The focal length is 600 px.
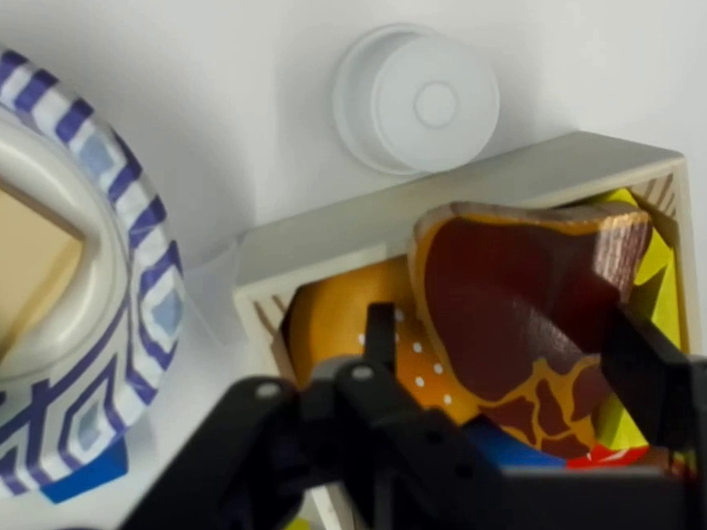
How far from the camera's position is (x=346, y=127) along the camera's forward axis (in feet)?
0.646

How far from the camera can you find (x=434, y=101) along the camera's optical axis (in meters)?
0.164

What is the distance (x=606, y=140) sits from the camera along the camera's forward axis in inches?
7.73

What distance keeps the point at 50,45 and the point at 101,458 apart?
0.140 m

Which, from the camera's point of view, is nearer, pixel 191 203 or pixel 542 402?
pixel 542 402

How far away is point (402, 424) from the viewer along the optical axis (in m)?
0.098

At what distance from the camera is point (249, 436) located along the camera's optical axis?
4.04 inches

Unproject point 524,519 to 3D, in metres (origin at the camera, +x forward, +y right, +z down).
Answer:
(0.074, 0.022, 0.032)

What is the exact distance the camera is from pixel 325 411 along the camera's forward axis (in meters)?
0.118

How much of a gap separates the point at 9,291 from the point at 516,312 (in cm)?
16.7

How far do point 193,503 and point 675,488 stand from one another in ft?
0.240

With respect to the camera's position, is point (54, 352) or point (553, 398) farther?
point (54, 352)

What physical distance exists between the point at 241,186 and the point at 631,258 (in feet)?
0.432

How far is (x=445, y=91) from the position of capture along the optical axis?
163 millimetres

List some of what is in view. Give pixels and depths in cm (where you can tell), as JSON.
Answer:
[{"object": "small white cup", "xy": [433, 102], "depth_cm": 16.4}, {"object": "blue-and-white patterned bowl", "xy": [109, 179], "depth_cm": 17.5}, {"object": "pale wooden box", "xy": [467, 191]}]

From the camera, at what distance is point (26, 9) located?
18.9 cm

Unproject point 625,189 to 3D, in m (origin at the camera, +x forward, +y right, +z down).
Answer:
(0.165, 0.077, -0.022)

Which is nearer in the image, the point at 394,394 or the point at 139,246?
the point at 394,394
